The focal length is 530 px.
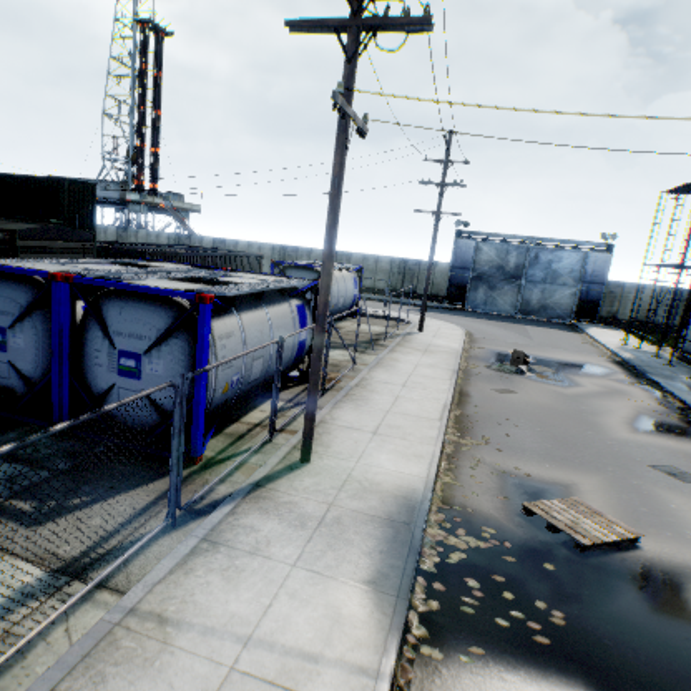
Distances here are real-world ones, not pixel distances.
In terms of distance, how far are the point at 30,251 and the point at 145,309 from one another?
327 inches

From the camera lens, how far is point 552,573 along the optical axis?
25.7 feet

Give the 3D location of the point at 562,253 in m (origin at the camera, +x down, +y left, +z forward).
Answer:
(-7.02, -16.61, 43.54)

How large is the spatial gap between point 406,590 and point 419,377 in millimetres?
11760

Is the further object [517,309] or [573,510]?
[517,309]

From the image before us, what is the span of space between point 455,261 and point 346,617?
136 feet

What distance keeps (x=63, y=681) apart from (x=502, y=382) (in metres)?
17.5

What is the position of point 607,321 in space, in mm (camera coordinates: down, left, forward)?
(-1719, -20109, 43707)

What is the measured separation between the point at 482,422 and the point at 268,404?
230 inches

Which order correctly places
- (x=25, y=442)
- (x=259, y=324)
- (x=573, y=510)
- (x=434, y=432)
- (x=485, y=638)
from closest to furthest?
(x=25, y=442) < (x=485, y=638) < (x=573, y=510) < (x=259, y=324) < (x=434, y=432)

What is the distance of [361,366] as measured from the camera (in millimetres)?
18704

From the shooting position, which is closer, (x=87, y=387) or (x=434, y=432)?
(x=87, y=387)

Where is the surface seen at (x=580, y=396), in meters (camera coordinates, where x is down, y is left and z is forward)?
(1.82, -8.04, 19.26)

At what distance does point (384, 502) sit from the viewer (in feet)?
28.9

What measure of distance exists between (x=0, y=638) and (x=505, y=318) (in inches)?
1617

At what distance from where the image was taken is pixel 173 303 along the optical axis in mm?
9084

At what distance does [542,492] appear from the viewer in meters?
10.6

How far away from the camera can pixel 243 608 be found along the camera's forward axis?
18.9 feet

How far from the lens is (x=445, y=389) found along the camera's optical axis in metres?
16.9

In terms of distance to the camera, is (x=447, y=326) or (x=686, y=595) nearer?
(x=686, y=595)

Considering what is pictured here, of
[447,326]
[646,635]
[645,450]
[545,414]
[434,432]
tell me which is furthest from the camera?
[447,326]

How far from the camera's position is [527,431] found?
47.5 ft

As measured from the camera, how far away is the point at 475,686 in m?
5.50
